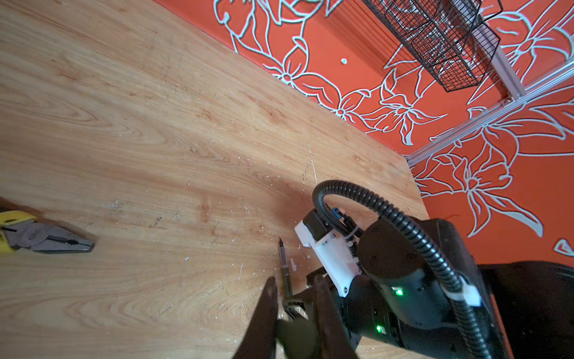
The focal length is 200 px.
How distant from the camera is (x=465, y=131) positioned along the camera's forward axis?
0.80m

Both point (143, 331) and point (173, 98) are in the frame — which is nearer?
point (143, 331)

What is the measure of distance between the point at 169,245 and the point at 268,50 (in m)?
0.52

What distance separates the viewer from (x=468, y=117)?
30.53 inches

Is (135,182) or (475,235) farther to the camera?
(475,235)

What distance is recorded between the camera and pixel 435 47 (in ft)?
1.75

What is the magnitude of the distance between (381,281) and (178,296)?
0.23 metres

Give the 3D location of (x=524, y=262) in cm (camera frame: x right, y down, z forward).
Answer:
(18.8, 6.8, 16.2)

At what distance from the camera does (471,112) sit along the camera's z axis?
2.489 ft

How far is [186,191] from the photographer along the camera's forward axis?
0.30 meters

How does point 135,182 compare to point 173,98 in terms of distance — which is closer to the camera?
point 135,182

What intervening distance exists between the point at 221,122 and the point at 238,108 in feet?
0.21

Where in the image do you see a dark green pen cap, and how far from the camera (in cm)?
[298, 338], 6.5 cm

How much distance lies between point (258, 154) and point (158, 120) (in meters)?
0.18

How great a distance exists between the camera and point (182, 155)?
0.32 m

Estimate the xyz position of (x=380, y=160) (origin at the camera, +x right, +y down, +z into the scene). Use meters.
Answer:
(0.327, -0.043, 0.744)

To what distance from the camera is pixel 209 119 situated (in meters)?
0.39

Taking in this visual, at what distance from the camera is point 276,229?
35.7cm
